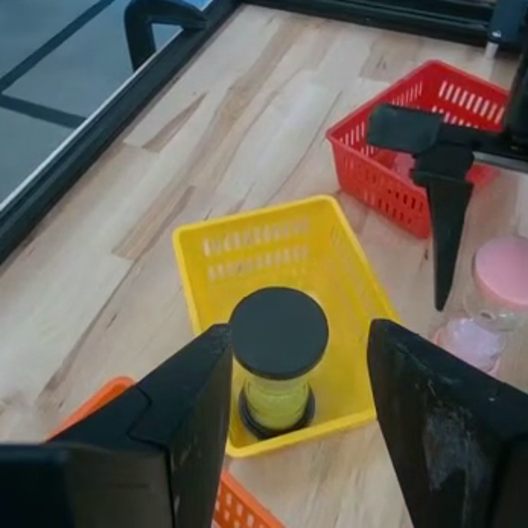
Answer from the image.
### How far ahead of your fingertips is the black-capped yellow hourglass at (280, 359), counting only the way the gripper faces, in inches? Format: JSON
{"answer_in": 3.6}

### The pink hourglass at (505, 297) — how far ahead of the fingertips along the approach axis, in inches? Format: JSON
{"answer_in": 4.9}

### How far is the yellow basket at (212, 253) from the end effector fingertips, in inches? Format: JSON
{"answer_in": 9.3}

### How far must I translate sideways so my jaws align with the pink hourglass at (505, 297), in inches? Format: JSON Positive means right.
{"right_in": 4.3}

